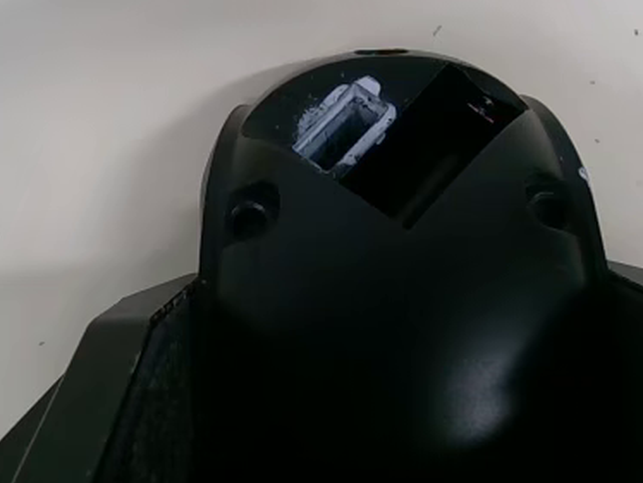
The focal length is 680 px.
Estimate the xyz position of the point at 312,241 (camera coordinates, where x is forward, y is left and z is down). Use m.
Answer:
(0.087, 0.001, 0.000)

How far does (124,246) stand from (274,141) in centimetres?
4.5

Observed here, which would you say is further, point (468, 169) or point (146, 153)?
point (146, 153)

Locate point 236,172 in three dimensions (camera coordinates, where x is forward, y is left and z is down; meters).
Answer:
(0.094, 0.012, -0.010)

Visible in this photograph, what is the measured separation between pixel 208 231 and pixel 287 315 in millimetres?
17

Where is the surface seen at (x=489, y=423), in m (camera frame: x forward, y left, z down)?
(0.080, -0.020, 0.021)

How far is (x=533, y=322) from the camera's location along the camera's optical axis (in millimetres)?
83

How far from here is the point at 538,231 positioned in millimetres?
88

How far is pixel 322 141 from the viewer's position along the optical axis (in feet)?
0.317

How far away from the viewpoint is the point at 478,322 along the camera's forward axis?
83 millimetres

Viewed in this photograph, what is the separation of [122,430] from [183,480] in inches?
0.77

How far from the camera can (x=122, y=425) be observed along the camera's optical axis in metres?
0.061

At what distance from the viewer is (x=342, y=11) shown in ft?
0.476

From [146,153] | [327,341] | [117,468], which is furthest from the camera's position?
[146,153]

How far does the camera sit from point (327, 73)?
0.331 ft

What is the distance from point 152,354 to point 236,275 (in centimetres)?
1.9

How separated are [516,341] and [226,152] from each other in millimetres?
47

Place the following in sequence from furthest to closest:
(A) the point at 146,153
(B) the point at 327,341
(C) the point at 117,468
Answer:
(A) the point at 146,153 > (B) the point at 327,341 > (C) the point at 117,468

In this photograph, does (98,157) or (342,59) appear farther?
(98,157)

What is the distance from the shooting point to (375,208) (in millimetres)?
91

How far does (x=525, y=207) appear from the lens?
3.51 inches

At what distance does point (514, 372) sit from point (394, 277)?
18mm

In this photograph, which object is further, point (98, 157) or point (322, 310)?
point (98, 157)
